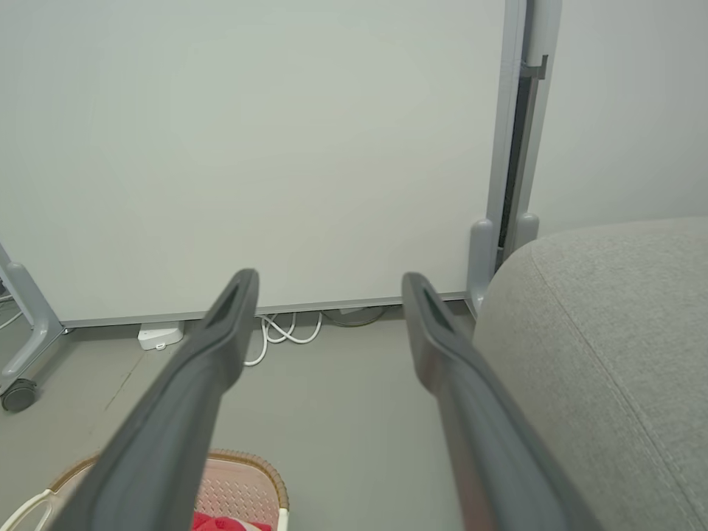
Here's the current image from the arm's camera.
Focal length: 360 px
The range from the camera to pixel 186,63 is 51.9 centimetres.
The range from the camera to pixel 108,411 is 65.8 centimetres.
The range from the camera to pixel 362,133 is 58.2 centimetres.
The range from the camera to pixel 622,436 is 22.5 centimetres.
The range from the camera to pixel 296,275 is 72.7 centimetres.
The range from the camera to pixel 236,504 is 44.6 centimetres.
